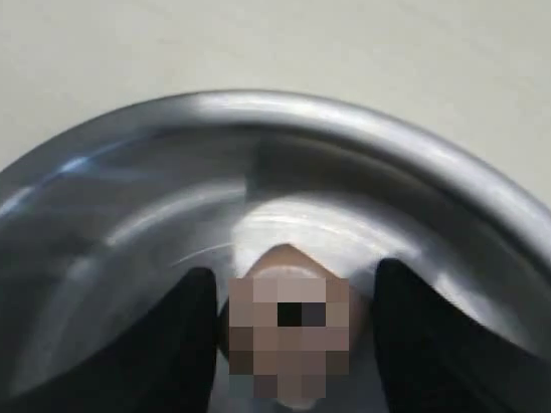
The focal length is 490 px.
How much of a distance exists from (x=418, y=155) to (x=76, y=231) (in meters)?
0.09

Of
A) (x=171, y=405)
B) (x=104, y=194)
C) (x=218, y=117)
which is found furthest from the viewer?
(x=104, y=194)

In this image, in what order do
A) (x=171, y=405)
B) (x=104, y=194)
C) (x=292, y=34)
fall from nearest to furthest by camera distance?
(x=171, y=405) → (x=104, y=194) → (x=292, y=34)

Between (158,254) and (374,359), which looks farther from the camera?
(158,254)

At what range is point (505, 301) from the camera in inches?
4.87

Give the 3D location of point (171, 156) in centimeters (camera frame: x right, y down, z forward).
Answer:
(-2.6, -1.3, 12.3)

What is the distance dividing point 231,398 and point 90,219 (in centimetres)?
8.6

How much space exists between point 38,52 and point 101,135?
3.13 inches

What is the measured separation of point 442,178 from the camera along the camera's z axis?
0.10 metres

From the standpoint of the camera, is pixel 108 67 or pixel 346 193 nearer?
pixel 346 193

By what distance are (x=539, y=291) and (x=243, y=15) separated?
11.5 centimetres

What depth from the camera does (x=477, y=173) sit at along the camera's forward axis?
3.90 inches

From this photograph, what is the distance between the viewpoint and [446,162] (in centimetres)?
10.0

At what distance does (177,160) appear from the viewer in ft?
0.41

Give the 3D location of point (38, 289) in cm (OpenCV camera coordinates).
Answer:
(-6.6, 2.3, 14.0)

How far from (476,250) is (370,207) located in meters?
0.03

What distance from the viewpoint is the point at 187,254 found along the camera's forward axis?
14.8 cm

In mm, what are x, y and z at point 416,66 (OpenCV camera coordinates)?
(42, -41, 145)

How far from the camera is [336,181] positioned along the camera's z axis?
13.4cm

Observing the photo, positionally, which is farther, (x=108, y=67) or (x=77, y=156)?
(x=108, y=67)

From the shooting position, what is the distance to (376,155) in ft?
0.34

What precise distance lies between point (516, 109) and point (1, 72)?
16.6cm

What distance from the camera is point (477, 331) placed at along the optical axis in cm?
8.8
